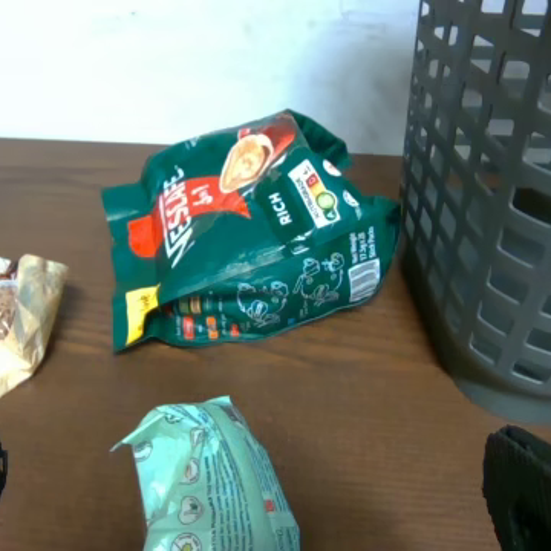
Sideways distance, fingertips to the small teal packet at (216, 507)? Measure in centimetres. Count right as positive.
-1.0

What is the depth gap between the gripper fingertips and the small teal packet at (216, 507), along the approach direction only? Measure in centimetres.
6.9

Using the camera on my hand, how far up or down is the small teal packet at (216, 507) from where I point? Measure in centimetres. Use signs: + is down.
10.1

